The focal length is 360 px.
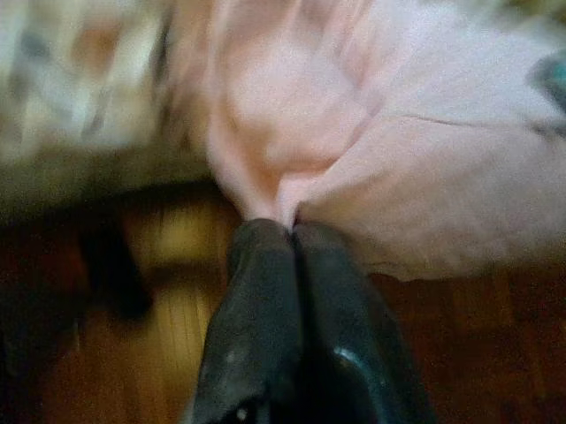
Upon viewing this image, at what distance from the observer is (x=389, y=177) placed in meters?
0.085

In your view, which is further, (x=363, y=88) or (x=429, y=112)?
(x=363, y=88)

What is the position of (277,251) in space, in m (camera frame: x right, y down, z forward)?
(0.000, 0.008, 0.069)

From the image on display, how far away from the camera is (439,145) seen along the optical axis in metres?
0.082

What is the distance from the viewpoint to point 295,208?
9.3 centimetres

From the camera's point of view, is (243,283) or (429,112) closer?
(243,283)

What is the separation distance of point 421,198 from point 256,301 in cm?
4.9

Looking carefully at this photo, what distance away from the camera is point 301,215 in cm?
9.1

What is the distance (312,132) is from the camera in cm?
10.9

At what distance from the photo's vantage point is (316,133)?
0.355ft

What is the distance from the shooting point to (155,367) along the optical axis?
646 millimetres

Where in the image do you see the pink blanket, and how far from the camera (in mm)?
(424, 167), 83 mm

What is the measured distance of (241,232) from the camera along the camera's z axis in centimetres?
8.4

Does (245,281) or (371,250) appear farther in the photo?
(371,250)

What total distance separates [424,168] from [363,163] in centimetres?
1.4

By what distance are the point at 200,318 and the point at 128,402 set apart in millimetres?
197

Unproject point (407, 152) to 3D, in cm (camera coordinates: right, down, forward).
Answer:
(3.1, -1.3, 8.4)

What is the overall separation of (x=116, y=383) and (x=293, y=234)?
711 mm
